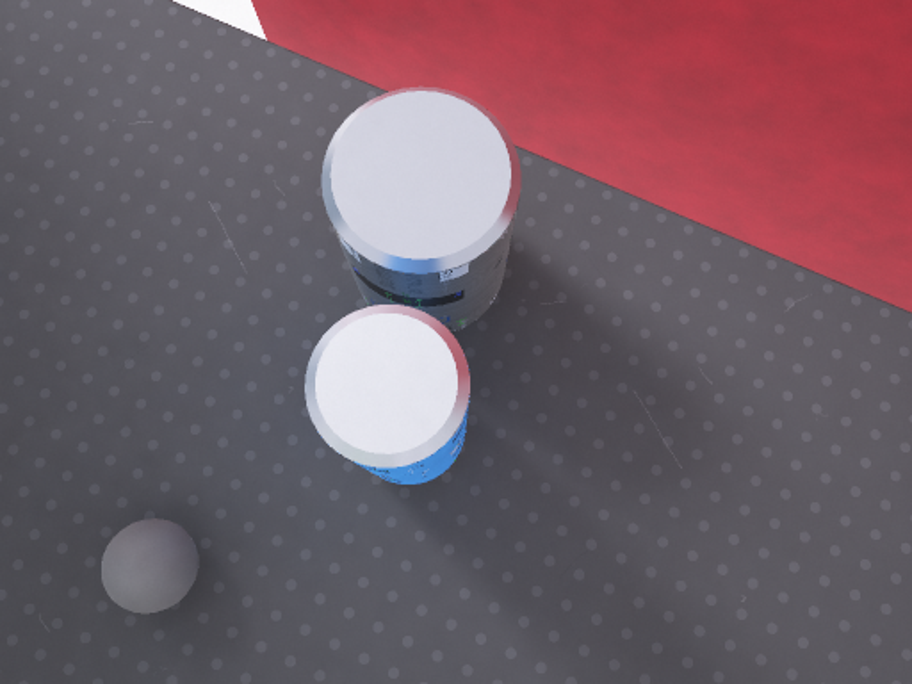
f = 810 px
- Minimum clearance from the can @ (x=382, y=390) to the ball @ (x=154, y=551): 8.1 cm
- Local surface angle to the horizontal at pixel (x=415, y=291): 90 degrees
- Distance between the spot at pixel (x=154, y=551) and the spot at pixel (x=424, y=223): 17.9 cm
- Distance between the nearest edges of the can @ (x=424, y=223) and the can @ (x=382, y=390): 1.8 cm
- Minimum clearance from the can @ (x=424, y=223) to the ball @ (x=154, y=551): 13.0 cm
